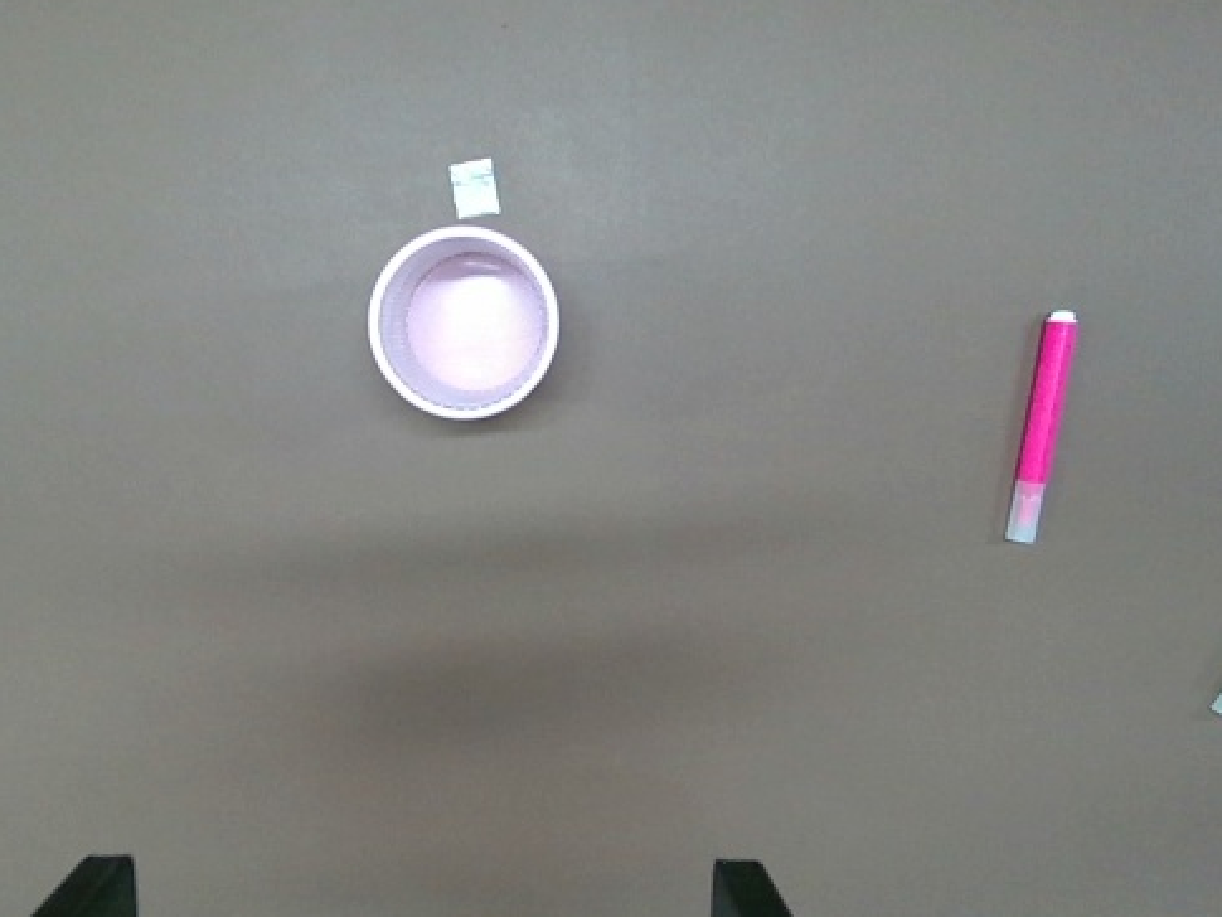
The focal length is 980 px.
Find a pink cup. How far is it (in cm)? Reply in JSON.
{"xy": [464, 323], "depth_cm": 54.0}
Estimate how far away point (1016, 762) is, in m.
0.599
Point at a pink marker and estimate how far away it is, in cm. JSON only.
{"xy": [1041, 427], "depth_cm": 54.8}
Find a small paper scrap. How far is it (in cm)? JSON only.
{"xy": [474, 187], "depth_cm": 53.4}
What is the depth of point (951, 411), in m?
0.554
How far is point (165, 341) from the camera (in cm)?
55.6
